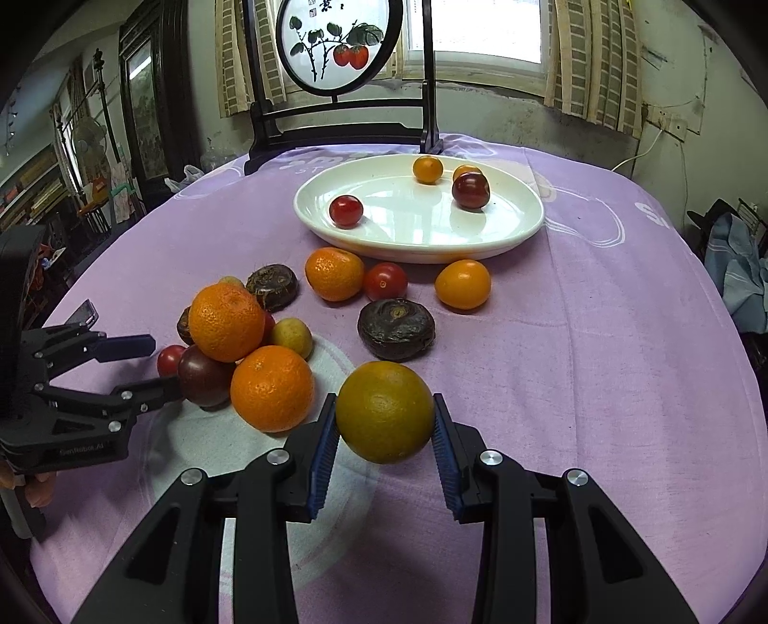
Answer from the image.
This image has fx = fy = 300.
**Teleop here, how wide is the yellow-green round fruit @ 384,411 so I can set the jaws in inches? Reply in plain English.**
That'd be about 1.4 inches.

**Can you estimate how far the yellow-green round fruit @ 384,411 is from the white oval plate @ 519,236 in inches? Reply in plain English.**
Looks like 7.0 inches.

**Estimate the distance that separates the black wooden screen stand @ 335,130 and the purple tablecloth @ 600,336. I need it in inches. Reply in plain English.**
Roughly 20.7 inches.

